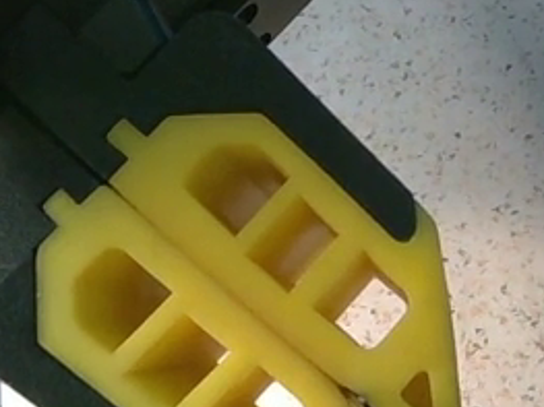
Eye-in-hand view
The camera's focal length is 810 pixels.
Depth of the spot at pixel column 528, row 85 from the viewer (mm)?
315 millimetres

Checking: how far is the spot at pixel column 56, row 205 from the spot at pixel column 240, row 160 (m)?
0.023 metres

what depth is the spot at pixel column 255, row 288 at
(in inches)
4.1 inches

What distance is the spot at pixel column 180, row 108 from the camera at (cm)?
10.2 centimetres

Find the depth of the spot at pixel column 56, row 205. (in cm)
10.2 centimetres

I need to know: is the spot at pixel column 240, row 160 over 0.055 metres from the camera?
Yep

